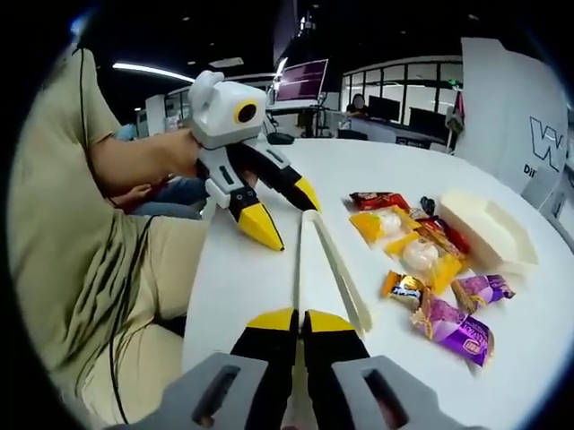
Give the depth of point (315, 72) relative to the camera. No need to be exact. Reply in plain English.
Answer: Point (315, 72) sits about 67 cm away.
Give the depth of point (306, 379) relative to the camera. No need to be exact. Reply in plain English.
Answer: Point (306, 379) sits about 8 cm away.
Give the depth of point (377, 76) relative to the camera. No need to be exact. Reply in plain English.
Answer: Point (377, 76) sits about 336 cm away.
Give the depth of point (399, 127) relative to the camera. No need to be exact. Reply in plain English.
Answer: Point (399, 127) sits about 199 cm away.
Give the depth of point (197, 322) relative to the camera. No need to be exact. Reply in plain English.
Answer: Point (197, 322) sits about 11 cm away.
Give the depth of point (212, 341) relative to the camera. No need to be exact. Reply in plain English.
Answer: Point (212, 341) sits about 10 cm away.
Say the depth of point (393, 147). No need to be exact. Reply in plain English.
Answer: Somewhere near 63 cm.
